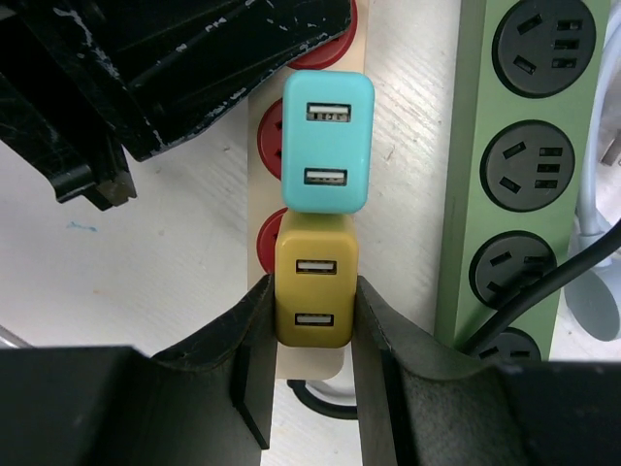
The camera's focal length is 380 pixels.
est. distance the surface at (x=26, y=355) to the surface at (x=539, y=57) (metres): 0.172
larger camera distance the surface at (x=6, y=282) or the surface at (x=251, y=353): surface at (x=6, y=282)
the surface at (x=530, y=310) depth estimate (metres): 0.169
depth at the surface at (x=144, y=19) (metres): 0.098
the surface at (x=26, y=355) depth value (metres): 0.034
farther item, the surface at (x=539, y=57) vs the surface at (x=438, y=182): surface at (x=438, y=182)
